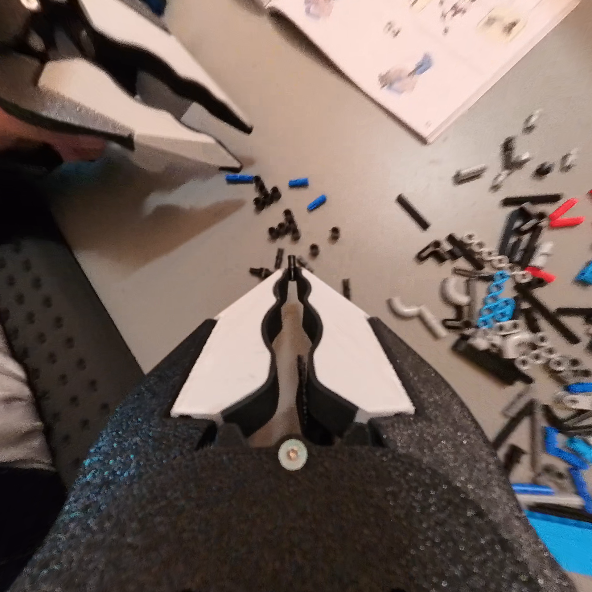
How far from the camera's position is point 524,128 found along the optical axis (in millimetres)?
166

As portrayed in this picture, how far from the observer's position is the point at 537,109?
0.166m

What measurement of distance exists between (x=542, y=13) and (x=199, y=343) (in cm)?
29.8

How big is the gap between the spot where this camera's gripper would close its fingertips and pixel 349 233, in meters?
0.063

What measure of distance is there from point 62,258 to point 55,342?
76 millimetres

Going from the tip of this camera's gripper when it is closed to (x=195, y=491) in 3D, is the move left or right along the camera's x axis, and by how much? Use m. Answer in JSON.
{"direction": "left", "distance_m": 0.018}

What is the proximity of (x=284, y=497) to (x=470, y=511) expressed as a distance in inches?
1.30

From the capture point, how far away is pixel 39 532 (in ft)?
0.578

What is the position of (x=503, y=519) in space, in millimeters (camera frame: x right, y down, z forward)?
(38, 41, 46)

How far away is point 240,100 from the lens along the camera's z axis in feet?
0.698

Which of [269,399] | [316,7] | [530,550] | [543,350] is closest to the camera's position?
[530,550]

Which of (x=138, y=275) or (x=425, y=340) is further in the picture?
(x=138, y=275)

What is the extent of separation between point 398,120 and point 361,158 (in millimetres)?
38

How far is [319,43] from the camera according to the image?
191 millimetres

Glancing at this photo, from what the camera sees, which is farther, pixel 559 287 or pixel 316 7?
pixel 316 7

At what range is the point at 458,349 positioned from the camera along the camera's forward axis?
16.2 centimetres

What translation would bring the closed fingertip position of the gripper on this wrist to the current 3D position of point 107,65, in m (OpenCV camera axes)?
(-0.115, -0.127, 0.001)

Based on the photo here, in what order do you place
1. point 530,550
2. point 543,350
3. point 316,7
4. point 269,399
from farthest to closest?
point 316,7 → point 543,350 → point 269,399 → point 530,550

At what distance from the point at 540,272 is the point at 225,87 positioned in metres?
0.279

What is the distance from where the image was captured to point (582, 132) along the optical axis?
0.524 feet

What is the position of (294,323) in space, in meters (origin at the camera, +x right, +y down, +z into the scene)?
(-0.001, 0.021, 0.191)

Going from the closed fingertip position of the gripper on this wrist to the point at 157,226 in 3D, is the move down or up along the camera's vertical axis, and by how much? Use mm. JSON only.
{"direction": "up", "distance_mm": 47}

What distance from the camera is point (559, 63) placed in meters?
0.165

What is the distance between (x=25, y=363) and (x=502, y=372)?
370mm

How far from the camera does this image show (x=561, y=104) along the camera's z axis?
16.3 cm

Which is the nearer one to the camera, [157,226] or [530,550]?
[530,550]

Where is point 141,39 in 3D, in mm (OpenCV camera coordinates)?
(-88, -146, 141)
